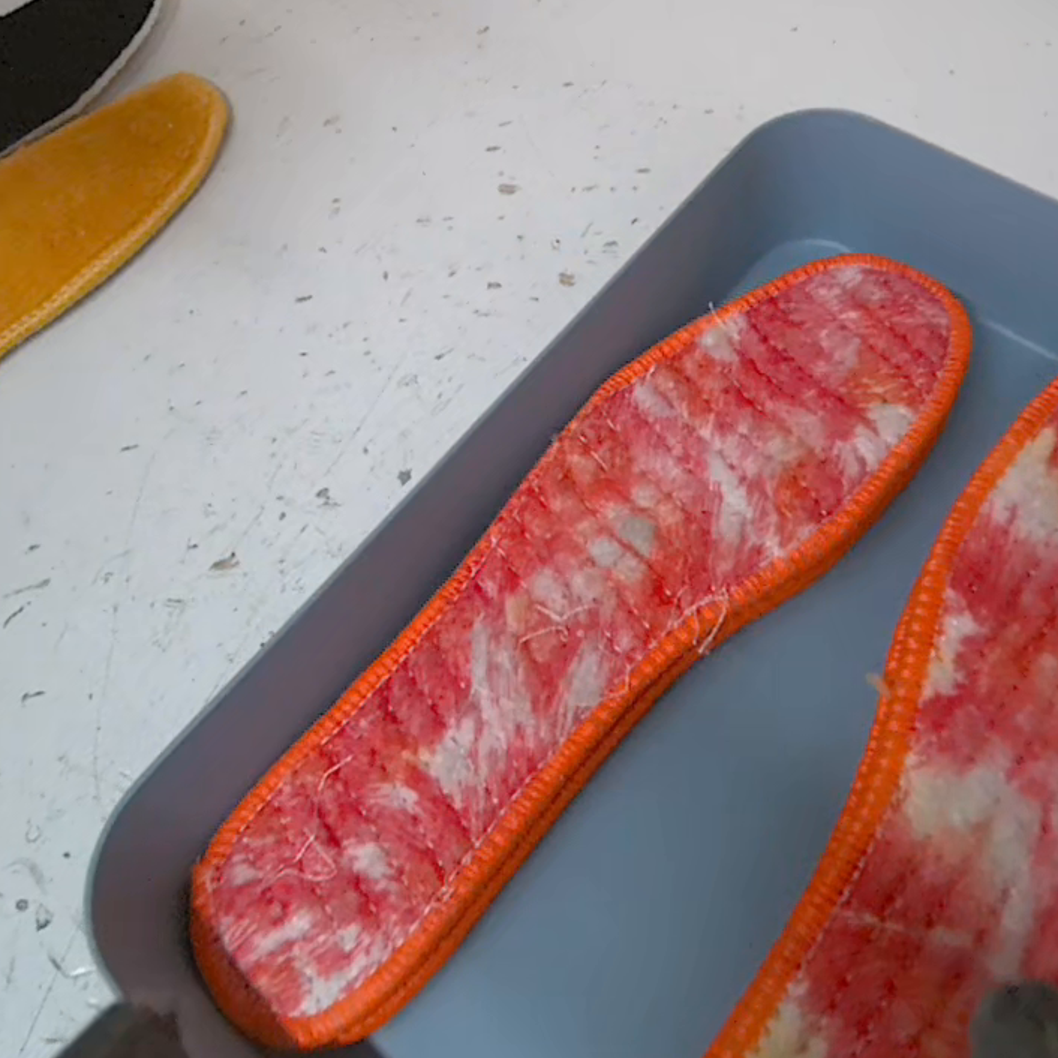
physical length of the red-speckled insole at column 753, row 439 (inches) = 9.4
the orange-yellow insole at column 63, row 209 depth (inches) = 14.1
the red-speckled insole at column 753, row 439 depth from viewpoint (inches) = 10.2
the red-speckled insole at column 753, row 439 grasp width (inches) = 2.2
